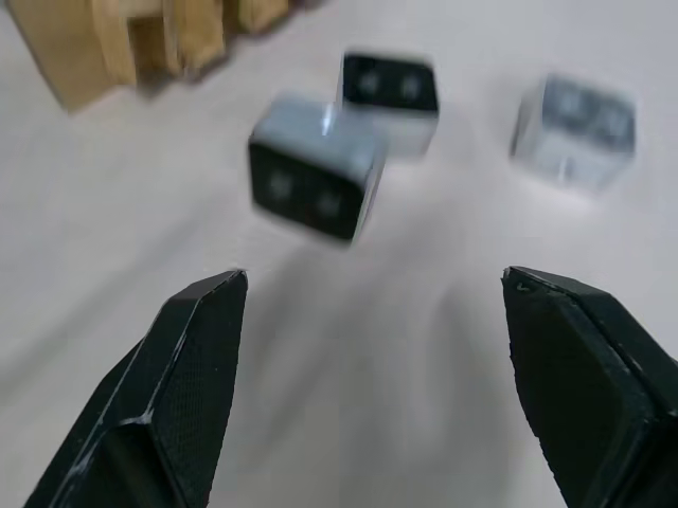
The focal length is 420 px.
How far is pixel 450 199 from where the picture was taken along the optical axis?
0.556ft

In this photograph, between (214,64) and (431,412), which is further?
(214,64)

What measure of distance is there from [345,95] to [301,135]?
0.047 m

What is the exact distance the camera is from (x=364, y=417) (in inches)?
4.64

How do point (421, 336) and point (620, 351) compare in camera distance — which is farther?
point (421, 336)

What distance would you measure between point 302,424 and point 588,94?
17.9 centimetres

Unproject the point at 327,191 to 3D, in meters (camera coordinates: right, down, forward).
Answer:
(-0.002, -0.020, 0.136)

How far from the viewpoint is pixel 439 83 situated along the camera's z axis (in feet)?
0.688

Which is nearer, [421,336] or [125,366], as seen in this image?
[125,366]

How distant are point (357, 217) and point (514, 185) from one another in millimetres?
80

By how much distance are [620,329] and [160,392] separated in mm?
71

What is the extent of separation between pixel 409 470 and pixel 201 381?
2.59 inches

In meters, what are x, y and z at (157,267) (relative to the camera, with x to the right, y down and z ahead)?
(-0.059, 0.005, 0.139)

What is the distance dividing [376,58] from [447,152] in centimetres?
5.1

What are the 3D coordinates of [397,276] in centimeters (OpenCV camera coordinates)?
(2.2, 0.9, 14.7)

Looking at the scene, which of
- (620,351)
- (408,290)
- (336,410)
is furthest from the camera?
(408,290)

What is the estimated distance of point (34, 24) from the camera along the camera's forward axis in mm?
143

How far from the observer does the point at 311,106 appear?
0.453ft

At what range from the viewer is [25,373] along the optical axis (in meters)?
0.117

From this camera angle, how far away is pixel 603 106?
0.178m

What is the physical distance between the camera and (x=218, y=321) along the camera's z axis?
8.3 cm

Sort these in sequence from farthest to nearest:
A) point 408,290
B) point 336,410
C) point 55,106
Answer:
point 55,106 → point 408,290 → point 336,410

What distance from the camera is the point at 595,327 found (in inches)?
2.70
